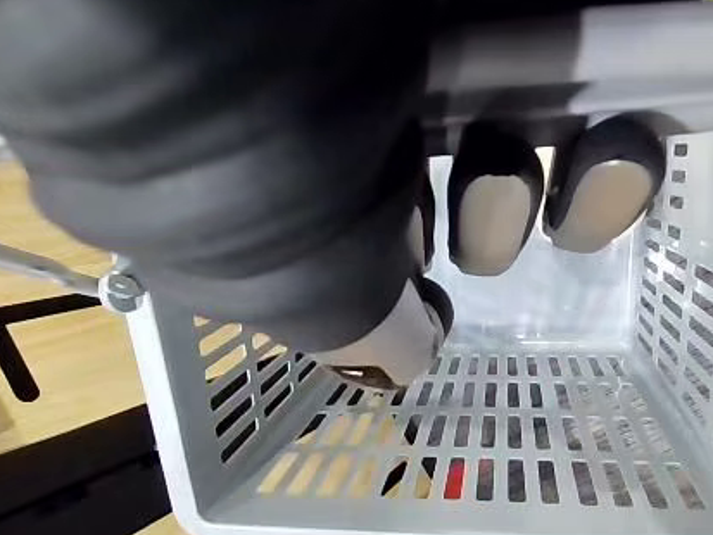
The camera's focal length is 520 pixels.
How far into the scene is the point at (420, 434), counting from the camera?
about 296 millimetres
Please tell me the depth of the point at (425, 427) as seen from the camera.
about 303 millimetres
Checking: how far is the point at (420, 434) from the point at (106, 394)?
about 336 millimetres
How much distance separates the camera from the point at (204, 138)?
about 56 millimetres
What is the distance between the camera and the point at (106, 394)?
about 498 millimetres
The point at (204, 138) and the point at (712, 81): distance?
about 70 millimetres
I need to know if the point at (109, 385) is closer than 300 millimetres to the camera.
no
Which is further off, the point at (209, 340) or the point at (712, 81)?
the point at (209, 340)
